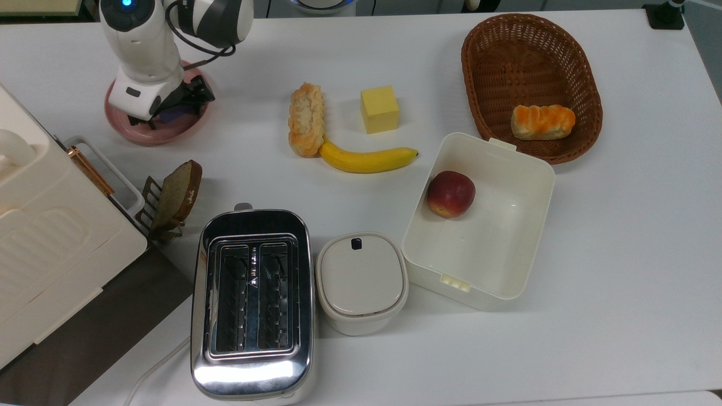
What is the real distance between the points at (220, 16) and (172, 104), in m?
0.21
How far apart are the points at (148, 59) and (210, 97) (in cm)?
23.1
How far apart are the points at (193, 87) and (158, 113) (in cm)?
8.0
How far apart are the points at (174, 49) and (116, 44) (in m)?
0.10
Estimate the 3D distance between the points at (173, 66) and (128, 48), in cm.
9.1
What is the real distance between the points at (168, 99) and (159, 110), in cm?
6.6
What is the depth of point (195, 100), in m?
0.93
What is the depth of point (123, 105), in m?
0.77
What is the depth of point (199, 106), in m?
0.95
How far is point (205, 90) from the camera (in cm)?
90.4
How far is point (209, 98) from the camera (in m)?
0.94
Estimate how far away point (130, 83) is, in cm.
76.4
